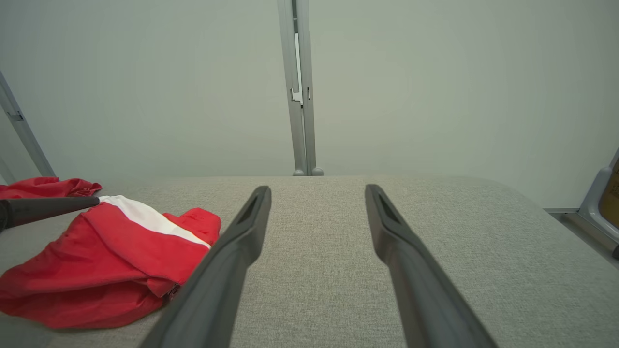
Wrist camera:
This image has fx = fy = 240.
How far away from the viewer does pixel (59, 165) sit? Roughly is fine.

78 cm.

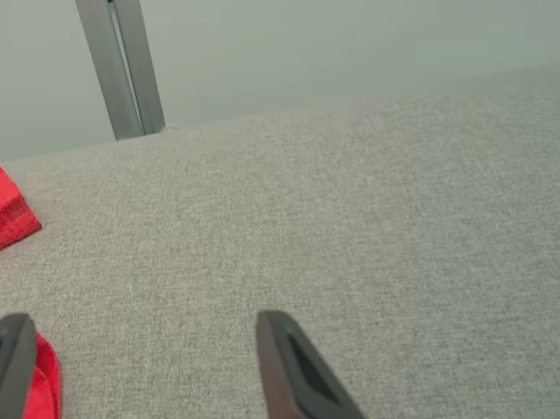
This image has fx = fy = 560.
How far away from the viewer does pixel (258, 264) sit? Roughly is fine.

26 cm.

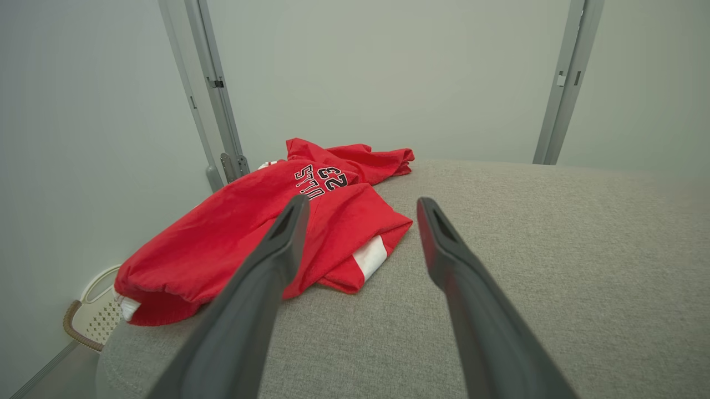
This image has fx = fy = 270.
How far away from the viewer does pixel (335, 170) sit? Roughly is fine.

32 cm.

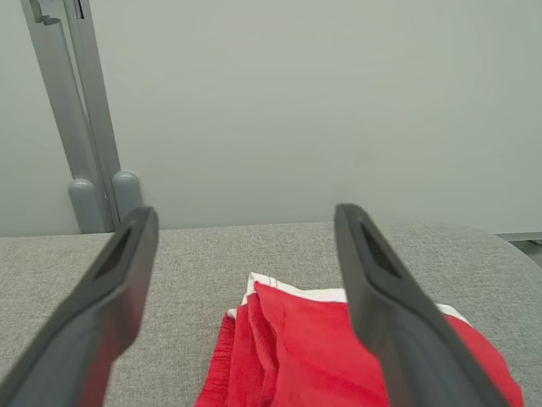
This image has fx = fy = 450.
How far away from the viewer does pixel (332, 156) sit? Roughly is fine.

67 cm.

